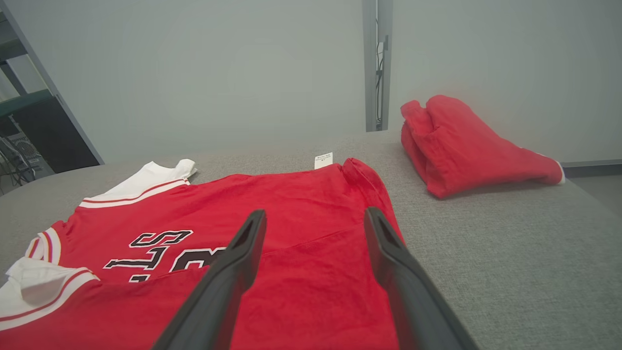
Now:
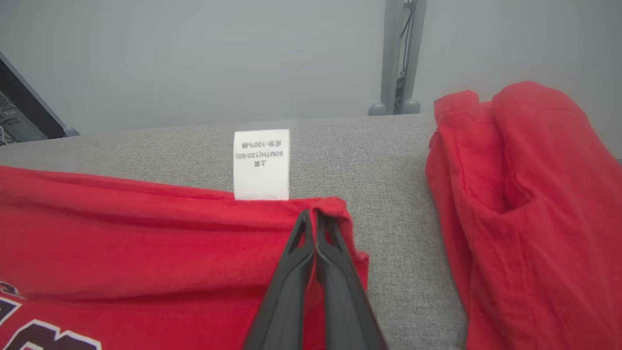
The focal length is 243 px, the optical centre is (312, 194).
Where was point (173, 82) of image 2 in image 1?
[209, 126]
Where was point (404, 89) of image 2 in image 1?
[381, 124]
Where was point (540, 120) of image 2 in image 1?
[444, 107]
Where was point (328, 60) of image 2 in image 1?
[328, 107]
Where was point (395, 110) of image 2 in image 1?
hidden
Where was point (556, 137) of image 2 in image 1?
[450, 112]
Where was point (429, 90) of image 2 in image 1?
[398, 124]
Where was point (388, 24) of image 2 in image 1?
[367, 83]
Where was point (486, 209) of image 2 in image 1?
[425, 135]
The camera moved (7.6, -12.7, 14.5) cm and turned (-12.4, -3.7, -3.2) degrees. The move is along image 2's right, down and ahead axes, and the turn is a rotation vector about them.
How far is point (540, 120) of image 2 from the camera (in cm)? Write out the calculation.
Same point in image 1: (444, 107)
Lens distortion: too large to triangulate
Estimated depth ≈ 12.8 cm
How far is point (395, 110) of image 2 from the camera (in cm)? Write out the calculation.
Same point in image 1: hidden, so can't triangulate
Estimated depth ≈ 55.7 cm
